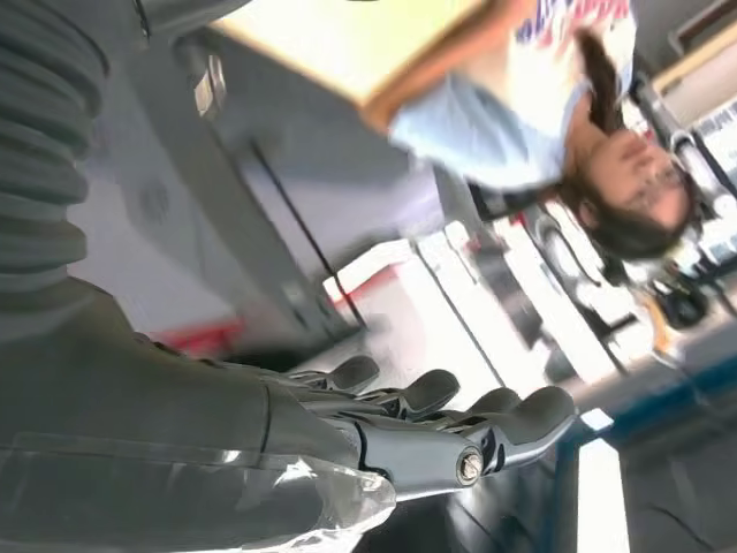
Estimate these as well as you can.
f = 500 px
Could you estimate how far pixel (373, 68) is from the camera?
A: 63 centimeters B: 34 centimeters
A

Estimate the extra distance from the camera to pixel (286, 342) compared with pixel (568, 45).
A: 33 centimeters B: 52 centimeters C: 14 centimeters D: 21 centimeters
A

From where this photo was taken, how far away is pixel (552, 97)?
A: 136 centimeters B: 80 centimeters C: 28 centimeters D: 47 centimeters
B

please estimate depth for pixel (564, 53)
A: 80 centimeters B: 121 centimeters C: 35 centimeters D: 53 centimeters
A

